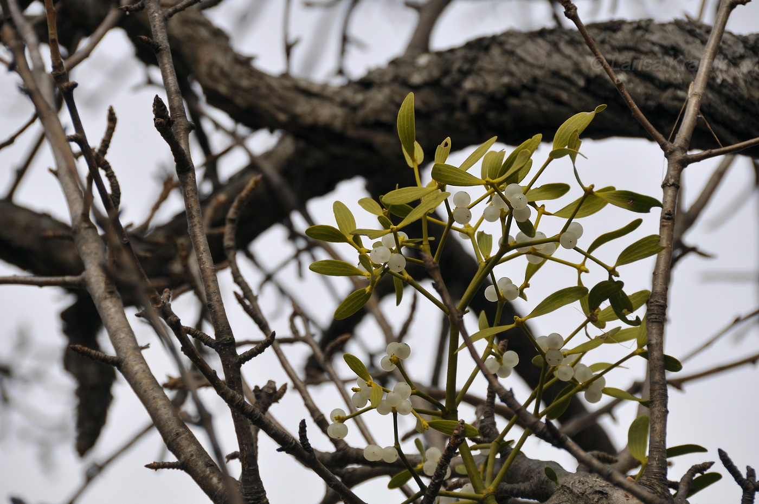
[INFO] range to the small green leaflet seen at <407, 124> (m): 0.376
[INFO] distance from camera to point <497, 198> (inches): 14.1
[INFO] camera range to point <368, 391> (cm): 37.6
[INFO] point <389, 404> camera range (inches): 14.5
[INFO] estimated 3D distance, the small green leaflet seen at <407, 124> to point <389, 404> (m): 0.147
